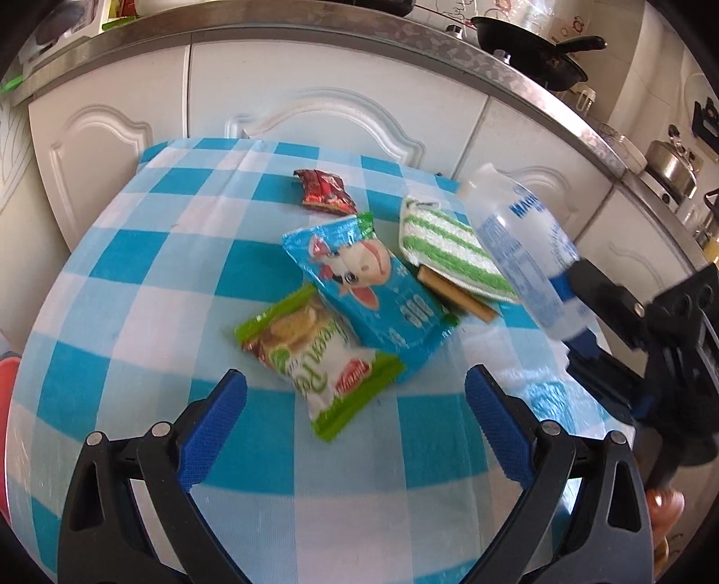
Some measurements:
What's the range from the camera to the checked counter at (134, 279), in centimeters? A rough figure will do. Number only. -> 15
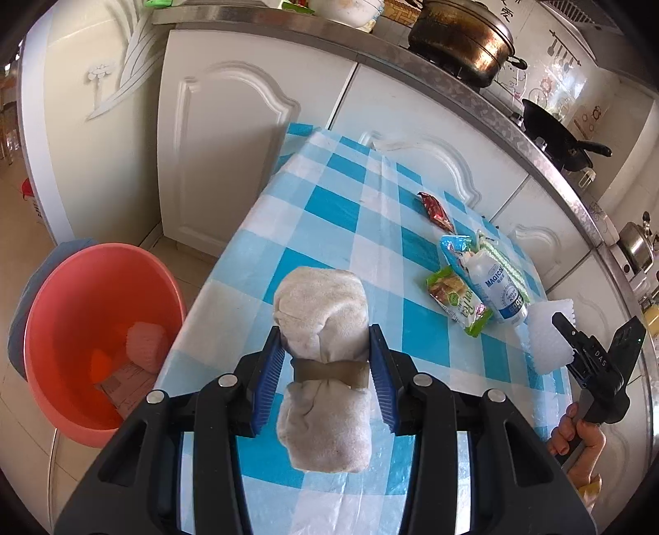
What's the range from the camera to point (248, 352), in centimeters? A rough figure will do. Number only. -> 14
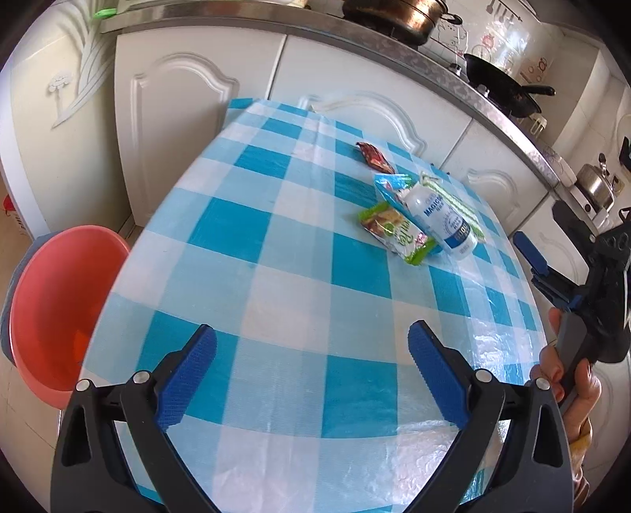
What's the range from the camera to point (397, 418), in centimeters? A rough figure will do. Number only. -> 13
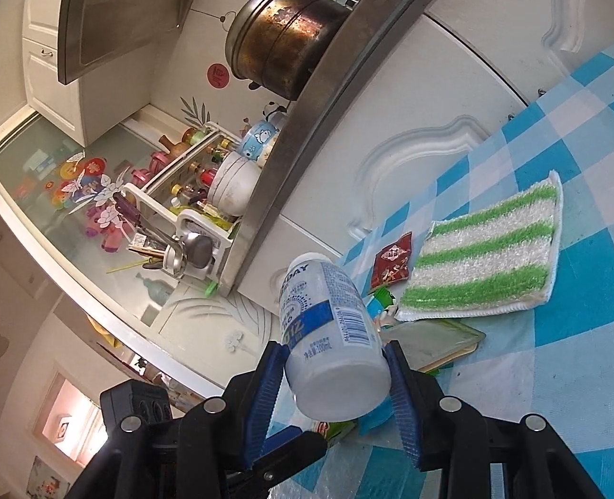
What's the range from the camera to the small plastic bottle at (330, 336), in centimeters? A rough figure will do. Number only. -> 10
